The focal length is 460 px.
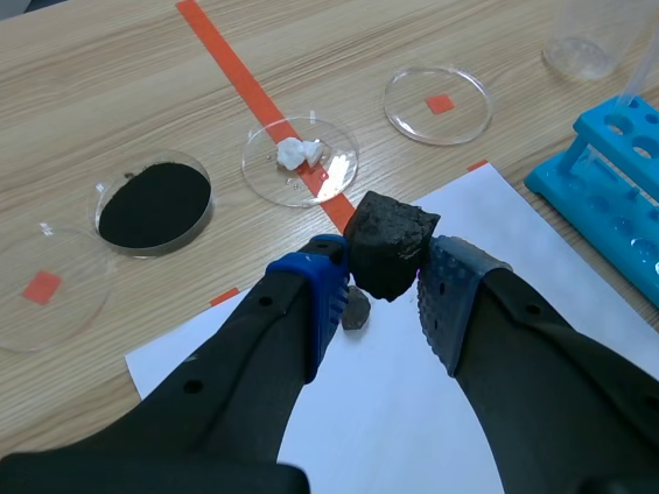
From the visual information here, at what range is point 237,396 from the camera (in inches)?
3.10

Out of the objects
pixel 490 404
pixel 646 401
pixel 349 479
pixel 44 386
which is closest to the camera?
pixel 646 401

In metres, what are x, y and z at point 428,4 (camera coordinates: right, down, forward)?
(0.100, -0.246, 0.462)

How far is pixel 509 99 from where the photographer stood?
39.4 centimetres

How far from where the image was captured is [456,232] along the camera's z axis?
1.070ft

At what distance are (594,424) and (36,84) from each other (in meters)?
0.47

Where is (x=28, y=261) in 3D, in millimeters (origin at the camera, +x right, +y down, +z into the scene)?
(-205, 10, 311)

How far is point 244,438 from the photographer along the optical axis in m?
0.08

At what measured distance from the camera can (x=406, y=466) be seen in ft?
0.82

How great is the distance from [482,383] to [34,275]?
12.03 inches

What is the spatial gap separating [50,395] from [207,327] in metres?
0.10

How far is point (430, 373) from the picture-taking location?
27.5 centimetres

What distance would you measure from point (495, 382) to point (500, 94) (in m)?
0.35

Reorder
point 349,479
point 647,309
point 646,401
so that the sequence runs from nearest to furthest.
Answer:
1. point 646,401
2. point 349,479
3. point 647,309

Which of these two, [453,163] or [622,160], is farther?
[453,163]

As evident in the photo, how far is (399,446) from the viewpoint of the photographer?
0.833ft

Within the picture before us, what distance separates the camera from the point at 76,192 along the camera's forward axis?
0.34 meters

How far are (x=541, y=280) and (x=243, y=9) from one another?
37.5cm

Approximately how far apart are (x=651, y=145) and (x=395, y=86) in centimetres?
20.1

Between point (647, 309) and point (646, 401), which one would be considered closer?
point (646, 401)

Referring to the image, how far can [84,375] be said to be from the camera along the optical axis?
0.27 metres

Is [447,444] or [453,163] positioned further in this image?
[453,163]

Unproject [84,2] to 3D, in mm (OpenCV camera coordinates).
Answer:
(-245, -244, 459)
